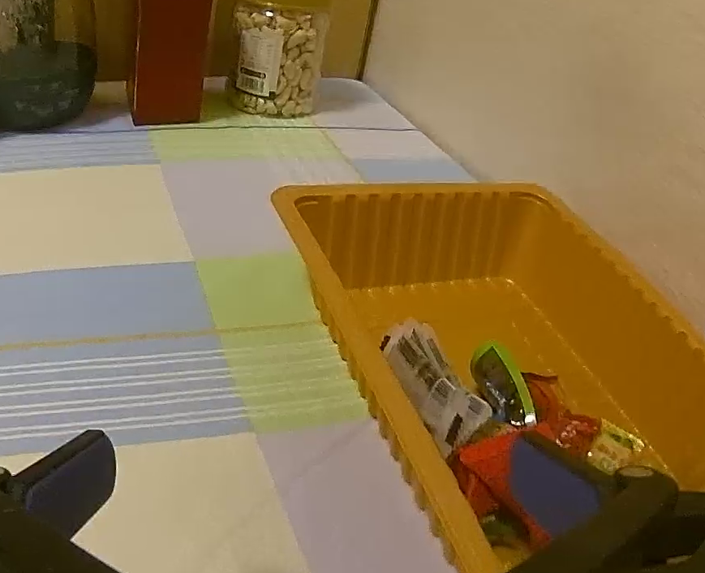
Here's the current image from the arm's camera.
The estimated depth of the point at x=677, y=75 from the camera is 36.7 cm.
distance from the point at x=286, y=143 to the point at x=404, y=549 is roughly 41.4 cm
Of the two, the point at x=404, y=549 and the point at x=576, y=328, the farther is the point at x=576, y=328.
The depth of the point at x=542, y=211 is 42.7 cm.
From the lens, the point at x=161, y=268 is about 38.5 cm away.
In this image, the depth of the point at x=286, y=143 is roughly 57.0 cm.
